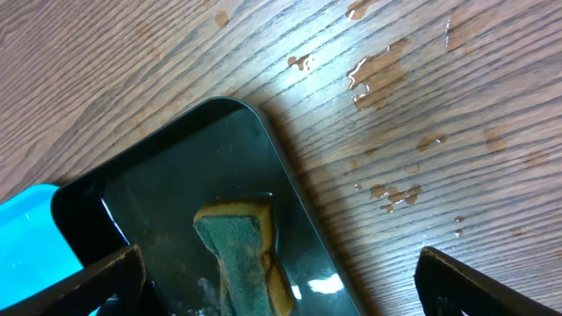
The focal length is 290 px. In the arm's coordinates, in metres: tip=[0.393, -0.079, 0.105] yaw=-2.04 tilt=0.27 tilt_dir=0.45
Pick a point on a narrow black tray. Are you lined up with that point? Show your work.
Narrow black tray: pixel (158, 193)
Where the gripper would land: (313, 166)
Error right in the picture ~ -0.124 m
Error up in the picture ~ -0.032 m
Picture right, in the arm's axes = (cos(yaw), sin(yaw)) = (cos(-2.04), sin(-2.04)) = (-0.452, -0.892)
Picture up, in the arm's axes = (-sin(yaw), cos(yaw)) = (0.892, -0.452)
Move = error right * picture right + error up * picture up = -0.124 * (-0.452, -0.892) + (-0.032) * (0.892, -0.452) = (0.028, 0.125) m
Target = tip + move = (0.393, -0.079) + (0.028, 0.125) = (0.421, 0.046) m
Distance to move = sqrt(0.028**2 + 0.125**2) = 0.128 m
Lined up (within 0.02 m)? 0.128 >= 0.02, so no
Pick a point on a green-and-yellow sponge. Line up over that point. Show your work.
Green-and-yellow sponge: pixel (241, 254)
Where the gripper would land: (313, 166)
Error right in the picture ~ -0.044 m
Error up in the picture ~ -0.058 m
Picture right, in the arm's axes = (cos(yaw), sin(yaw)) = (cos(-2.04), sin(-2.04)) = (-0.452, -0.892)
Picture up, in the arm's axes = (-sin(yaw), cos(yaw)) = (0.892, -0.452)
Move = error right * picture right + error up * picture up = -0.044 * (-0.452, -0.892) + (-0.058) * (0.892, -0.452) = (-0.032, 0.065) m
Target = tip + move = (0.393, -0.079) + (-0.032, 0.065) = (0.361, -0.014) m
Distance to move = sqrt((-0.032)**2 + 0.065**2) = 0.072 m
Lined up already (within 0.02 m)? 0.072 >= 0.02, so no
